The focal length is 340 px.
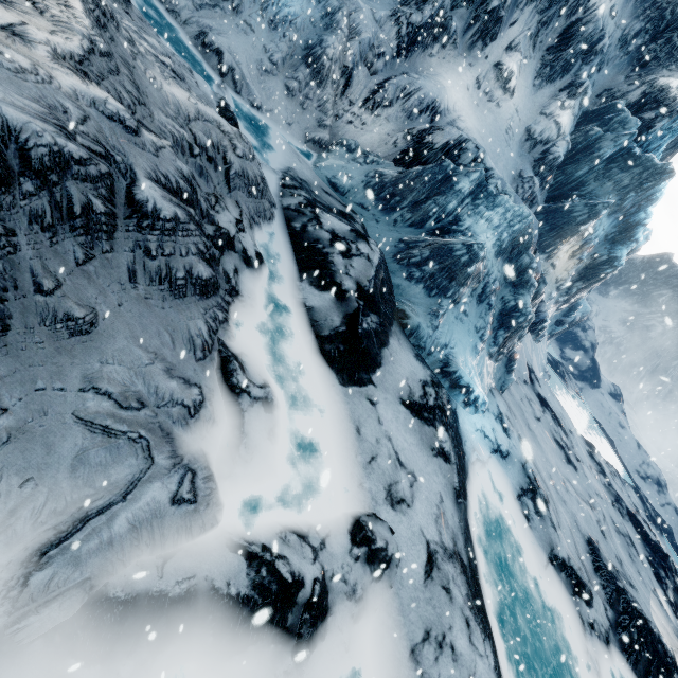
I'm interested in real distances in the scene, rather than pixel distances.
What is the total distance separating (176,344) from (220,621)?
11.2 ft

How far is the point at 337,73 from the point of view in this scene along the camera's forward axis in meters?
13.9

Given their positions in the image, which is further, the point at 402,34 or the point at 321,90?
the point at 402,34

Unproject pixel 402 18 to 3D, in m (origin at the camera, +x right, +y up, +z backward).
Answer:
(2.82, 14.34, -15.17)

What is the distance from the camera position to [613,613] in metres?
12.2

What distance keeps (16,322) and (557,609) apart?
14.4 metres

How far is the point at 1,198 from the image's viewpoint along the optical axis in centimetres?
328

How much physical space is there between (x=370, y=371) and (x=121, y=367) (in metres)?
5.25

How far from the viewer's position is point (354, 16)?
46.2 ft

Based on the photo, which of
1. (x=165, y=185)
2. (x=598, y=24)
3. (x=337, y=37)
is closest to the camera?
(x=165, y=185)

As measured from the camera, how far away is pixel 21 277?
342 cm

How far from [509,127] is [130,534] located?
27.5m

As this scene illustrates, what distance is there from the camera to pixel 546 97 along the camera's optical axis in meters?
23.8

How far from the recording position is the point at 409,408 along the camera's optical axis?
27.9ft

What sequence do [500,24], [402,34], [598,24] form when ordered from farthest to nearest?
1. [598,24]
2. [500,24]
3. [402,34]

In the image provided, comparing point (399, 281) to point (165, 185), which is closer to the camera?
point (165, 185)

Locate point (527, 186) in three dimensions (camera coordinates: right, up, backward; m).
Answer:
(12.28, 9.93, -22.14)

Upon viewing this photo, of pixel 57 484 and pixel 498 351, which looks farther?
pixel 498 351

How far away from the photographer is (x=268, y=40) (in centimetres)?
1259

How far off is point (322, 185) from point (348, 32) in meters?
6.70

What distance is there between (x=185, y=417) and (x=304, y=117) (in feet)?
45.5

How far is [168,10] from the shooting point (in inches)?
420

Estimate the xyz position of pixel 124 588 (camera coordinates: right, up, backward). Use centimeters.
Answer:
(-210, -245, -333)
